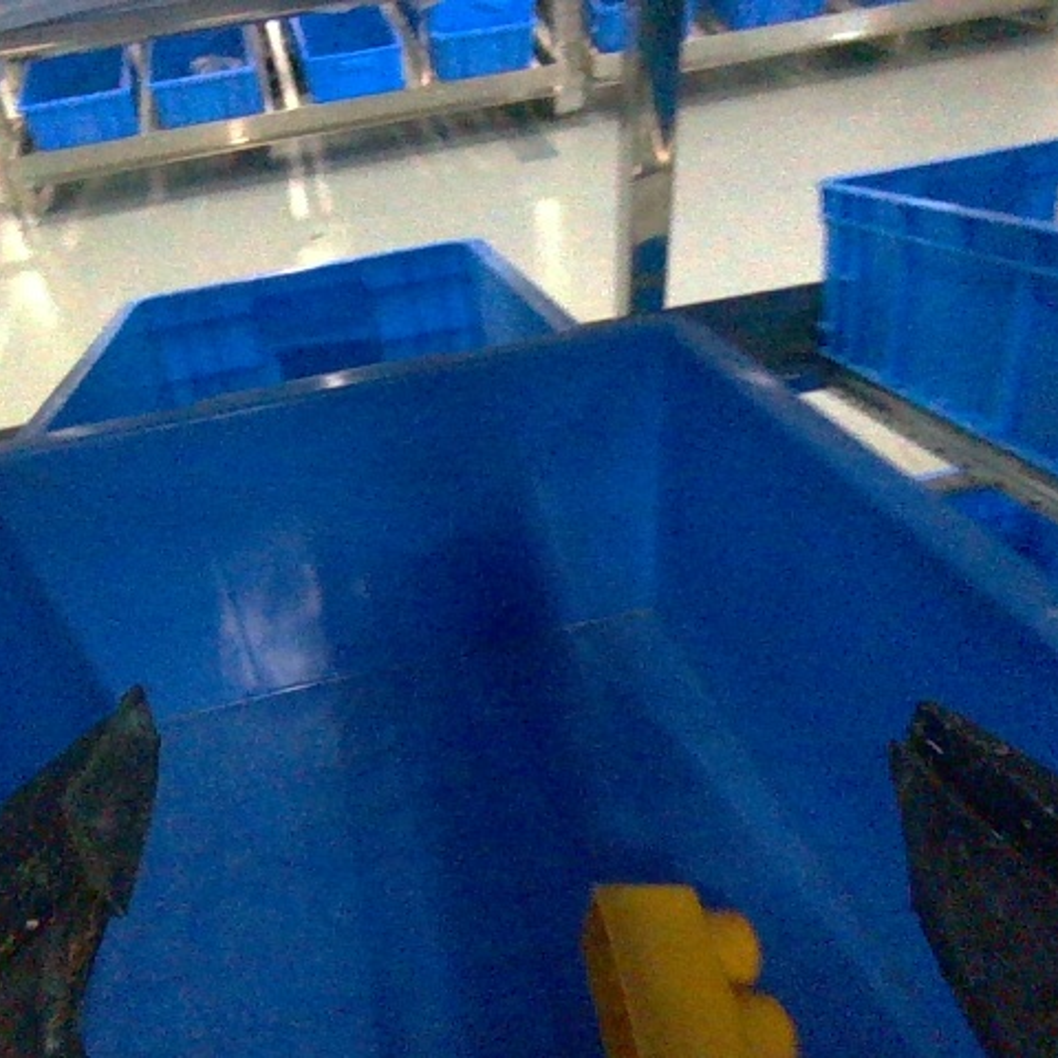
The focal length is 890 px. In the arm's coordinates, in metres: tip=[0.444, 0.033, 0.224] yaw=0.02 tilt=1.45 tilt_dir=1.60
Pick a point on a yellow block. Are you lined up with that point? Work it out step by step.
Yellow block: pixel (679, 981)
Where the gripper would land, going straight down: below the image
Offset right in the image ≈ 0.037 m
Offset up in the image ≈ 0.068 m
Image right, in the arm's axes = (cos(yaw), sin(yaw)) = (cos(0.02), sin(0.02)) = (1.000, 0.020)
Image up, in the arm's axes = (-sin(yaw), cos(yaw)) = (-0.020, 1.000)
Move = offset right × image right + offset up × image up = 0.037 × (1.000, 0.020) + 0.068 × (-0.020, 1.000) = (0.036, 0.069) m
Target = tip + move = (0.444, 0.033) + (0.036, 0.069) = (0.480, 0.102) m
Length of the move = √(0.036² + 0.069²) = 0.078 m
Lined up (within 0.02 m)? 0.078 ≥ 0.02, so no
